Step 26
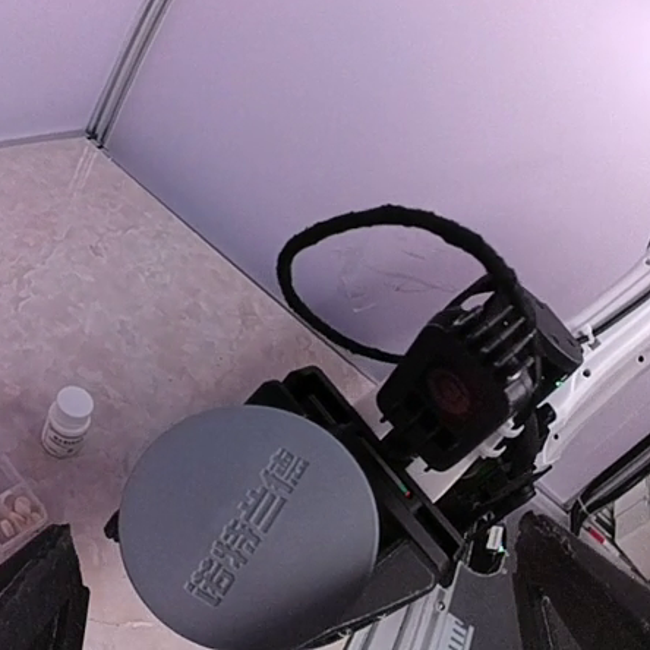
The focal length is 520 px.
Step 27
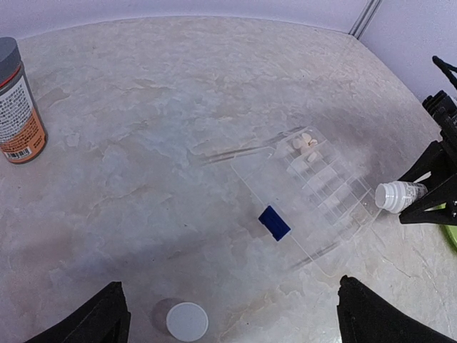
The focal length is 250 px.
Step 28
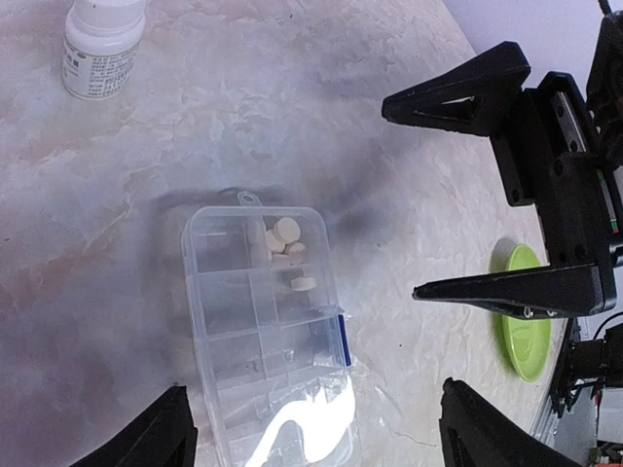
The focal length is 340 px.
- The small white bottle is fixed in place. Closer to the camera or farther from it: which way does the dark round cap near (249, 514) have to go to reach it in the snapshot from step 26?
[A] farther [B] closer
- A
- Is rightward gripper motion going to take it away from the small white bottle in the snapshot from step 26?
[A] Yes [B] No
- A
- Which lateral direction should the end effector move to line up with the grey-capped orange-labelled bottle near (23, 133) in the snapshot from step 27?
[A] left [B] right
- A
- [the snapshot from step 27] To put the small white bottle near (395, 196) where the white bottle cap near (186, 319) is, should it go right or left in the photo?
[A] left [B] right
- A
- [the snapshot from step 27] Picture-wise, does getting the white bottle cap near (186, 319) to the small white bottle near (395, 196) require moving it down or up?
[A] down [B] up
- B
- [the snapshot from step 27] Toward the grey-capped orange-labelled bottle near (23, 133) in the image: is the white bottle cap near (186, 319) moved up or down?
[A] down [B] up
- B
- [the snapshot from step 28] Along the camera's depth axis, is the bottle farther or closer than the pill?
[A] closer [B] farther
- A
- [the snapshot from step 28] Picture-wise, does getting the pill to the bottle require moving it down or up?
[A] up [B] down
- A
